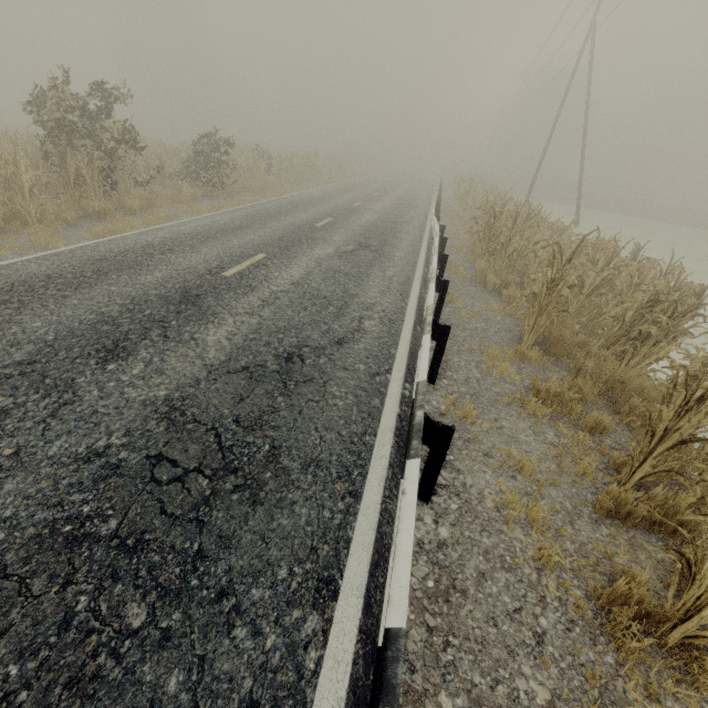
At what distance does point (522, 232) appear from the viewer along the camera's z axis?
9.35 metres

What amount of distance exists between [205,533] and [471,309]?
268 inches

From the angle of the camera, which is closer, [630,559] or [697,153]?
[630,559]

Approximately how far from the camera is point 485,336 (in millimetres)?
6637

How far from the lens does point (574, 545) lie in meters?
3.10

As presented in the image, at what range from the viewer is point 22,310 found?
15.8 ft

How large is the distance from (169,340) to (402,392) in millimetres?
3082

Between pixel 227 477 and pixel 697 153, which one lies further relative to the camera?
pixel 697 153

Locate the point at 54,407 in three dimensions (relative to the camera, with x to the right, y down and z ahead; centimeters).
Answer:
(-282, 51, 333)

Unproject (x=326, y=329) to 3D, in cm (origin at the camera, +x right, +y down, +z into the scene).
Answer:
(-43, -39, 557)

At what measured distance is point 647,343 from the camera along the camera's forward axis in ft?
18.4

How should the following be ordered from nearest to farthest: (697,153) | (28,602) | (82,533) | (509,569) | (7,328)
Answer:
(28,602)
(82,533)
(509,569)
(7,328)
(697,153)

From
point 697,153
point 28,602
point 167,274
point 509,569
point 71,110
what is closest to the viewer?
point 28,602

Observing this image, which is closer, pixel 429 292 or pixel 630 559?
pixel 630 559

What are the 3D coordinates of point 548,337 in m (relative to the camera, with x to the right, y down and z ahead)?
(3.77, -0.31, 6.88)

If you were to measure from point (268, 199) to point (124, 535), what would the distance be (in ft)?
52.9

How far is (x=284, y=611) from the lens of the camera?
2.23 meters

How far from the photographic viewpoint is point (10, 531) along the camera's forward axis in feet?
7.70

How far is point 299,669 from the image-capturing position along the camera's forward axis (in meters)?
2.01

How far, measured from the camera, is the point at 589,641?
247cm

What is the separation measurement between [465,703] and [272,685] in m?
1.15
